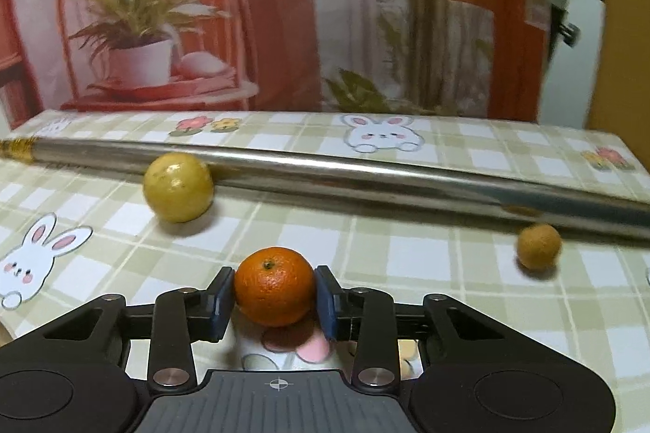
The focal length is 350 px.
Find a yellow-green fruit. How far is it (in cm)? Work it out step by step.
Location: (178, 184)
Edge pixels: (143, 188), (213, 188)
Span in the image = 213 - 143 = 70 px
True span ≈ 4.8 cm
Distance = focal length · true span / span in the image = 350 · 4.8 / 70 = 24.0 cm
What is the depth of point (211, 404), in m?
0.05
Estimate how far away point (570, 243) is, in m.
0.16
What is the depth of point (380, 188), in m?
0.21
